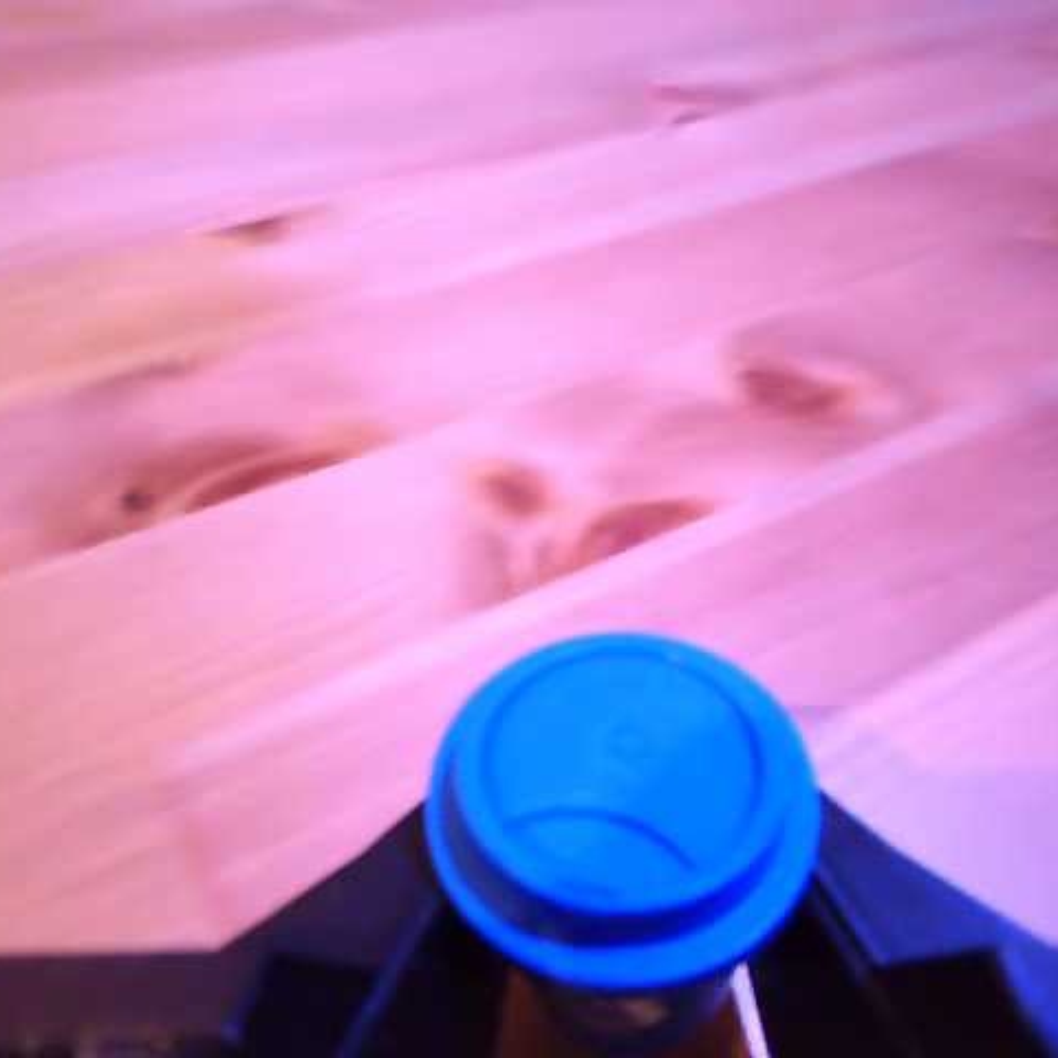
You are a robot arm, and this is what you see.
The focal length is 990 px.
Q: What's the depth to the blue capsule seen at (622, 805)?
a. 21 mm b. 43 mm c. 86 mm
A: c
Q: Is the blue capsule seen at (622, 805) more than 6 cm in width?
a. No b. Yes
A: a
